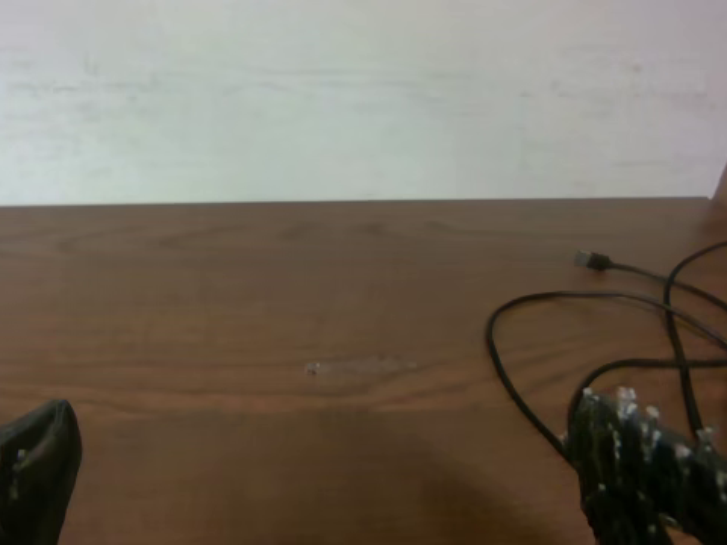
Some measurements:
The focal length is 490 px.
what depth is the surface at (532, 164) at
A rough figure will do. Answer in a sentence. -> The depth at the surface at (532, 164) is 25 inches.
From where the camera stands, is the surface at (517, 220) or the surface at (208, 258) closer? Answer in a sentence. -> Between the surface at (208, 258) and the surface at (517, 220), the nearer to the camera turns out to be the surface at (208, 258).
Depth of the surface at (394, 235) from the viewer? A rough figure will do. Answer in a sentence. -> The depth of the surface at (394, 235) is 22 inches.
